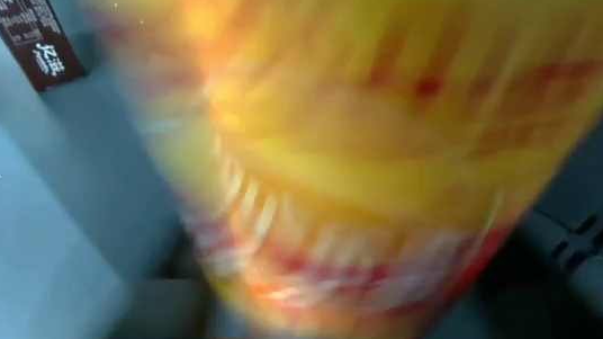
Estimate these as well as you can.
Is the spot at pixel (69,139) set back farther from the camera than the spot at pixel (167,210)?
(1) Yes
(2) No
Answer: 1
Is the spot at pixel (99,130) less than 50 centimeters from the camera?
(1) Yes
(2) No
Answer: 1
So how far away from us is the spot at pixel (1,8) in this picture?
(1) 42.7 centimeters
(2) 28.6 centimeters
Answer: 2
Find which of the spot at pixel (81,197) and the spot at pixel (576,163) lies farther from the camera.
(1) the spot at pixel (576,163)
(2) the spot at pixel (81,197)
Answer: 2
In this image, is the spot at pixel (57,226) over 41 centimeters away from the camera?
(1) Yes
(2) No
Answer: 2
